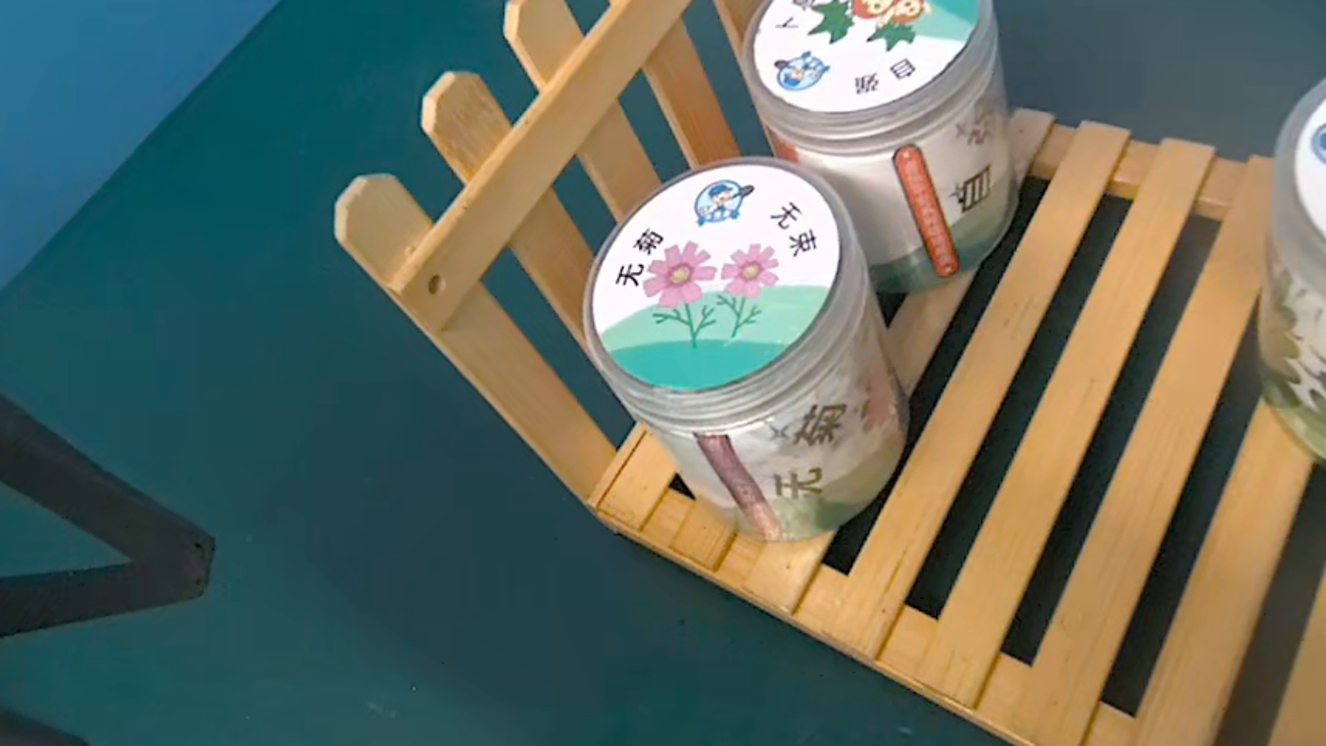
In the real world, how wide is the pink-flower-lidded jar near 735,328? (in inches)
3.1 inches
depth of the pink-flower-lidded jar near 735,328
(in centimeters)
29.4 centimeters
